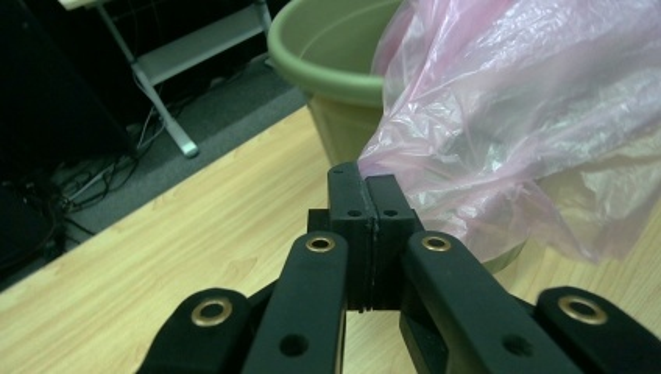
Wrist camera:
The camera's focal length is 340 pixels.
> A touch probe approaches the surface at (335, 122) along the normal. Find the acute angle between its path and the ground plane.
13°
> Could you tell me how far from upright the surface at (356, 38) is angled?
13°
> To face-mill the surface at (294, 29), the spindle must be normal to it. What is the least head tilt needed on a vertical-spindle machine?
80°
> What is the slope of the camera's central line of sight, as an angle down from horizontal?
44°
